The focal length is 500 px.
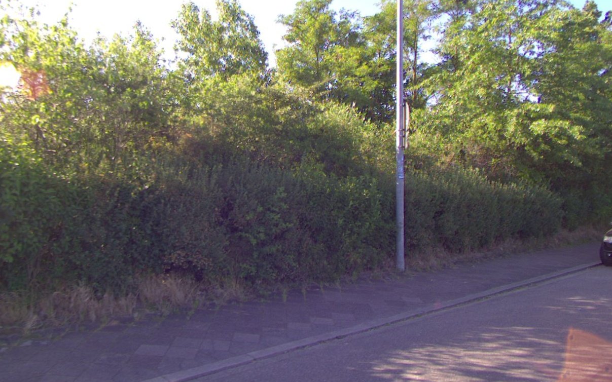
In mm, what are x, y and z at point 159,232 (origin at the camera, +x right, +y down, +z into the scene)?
(-1955, 533, 6525)

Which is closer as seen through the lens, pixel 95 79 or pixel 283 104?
pixel 95 79

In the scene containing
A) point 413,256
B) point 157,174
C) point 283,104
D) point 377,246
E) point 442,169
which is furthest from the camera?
point 442,169

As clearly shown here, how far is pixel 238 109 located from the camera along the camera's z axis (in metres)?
9.10

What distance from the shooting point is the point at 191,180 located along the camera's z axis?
6.99 m

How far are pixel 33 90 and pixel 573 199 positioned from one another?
688 inches

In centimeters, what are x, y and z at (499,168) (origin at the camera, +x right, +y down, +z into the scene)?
(589, -66, 1649)

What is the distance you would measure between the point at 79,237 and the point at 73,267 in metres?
0.39

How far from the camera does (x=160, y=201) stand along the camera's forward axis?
6459mm

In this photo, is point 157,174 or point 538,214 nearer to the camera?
point 157,174

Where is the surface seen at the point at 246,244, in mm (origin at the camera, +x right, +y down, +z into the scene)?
(-913, 793, 7645)

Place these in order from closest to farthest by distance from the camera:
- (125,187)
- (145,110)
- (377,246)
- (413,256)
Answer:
1. (125,187)
2. (145,110)
3. (377,246)
4. (413,256)

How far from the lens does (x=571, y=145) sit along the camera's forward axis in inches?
635

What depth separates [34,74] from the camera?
582cm

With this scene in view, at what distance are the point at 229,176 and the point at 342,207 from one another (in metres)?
2.44

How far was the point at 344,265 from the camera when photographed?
9.16 metres

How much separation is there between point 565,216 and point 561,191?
2240 mm

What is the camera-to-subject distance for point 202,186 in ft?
23.2

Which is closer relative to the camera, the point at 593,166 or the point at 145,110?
the point at 145,110

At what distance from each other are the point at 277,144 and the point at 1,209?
5.61 meters

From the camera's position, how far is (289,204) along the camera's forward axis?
815 centimetres

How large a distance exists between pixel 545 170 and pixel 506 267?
6569 millimetres

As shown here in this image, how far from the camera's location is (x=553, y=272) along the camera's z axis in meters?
11.1
